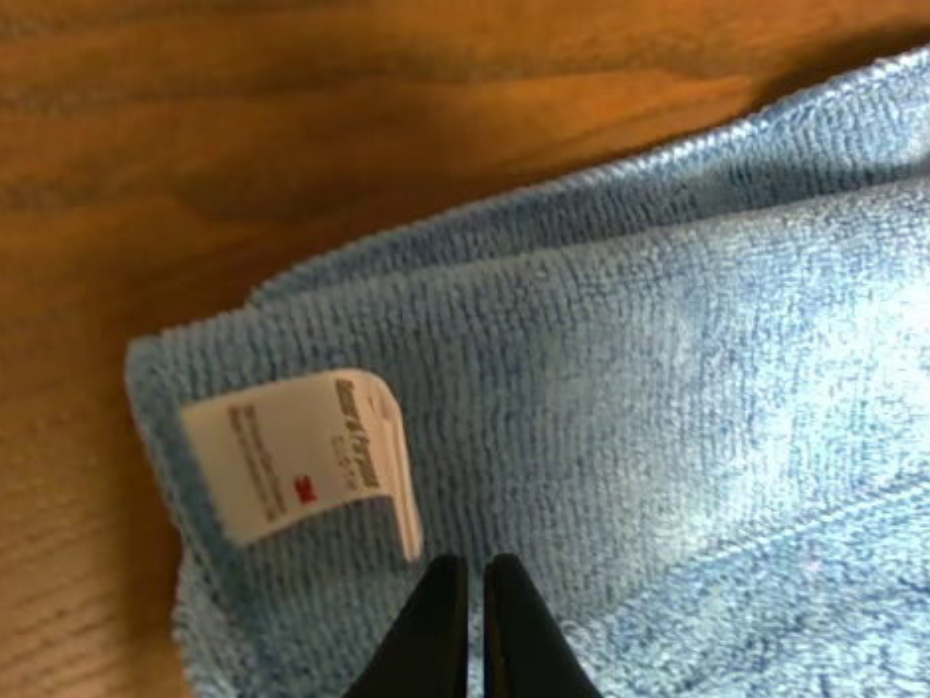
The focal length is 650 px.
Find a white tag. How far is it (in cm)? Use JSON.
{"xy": [300, 449], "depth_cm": 8.6}
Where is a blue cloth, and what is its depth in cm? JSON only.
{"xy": [732, 349], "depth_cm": 10.2}
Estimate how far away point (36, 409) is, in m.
0.099
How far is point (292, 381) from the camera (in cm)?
8.5
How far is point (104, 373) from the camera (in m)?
0.101
